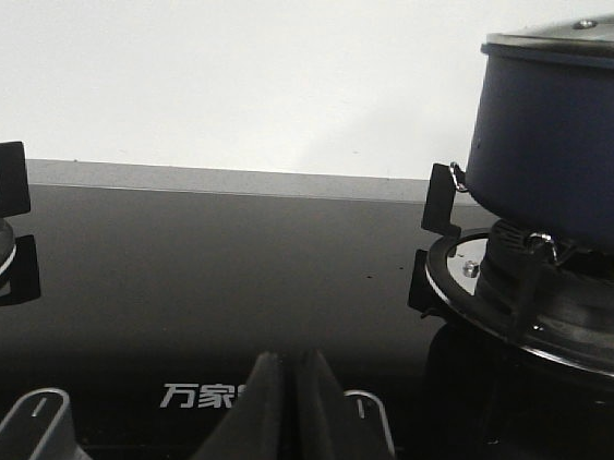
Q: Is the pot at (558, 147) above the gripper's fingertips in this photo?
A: Yes.
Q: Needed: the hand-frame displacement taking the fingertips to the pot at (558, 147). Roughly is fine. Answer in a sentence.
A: The fingertips will meet the pot at (558, 147) after a gripper-frame move of 0.13 m to the right, 0.02 m up and 0.15 m forward.
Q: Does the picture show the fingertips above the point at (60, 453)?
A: Yes.
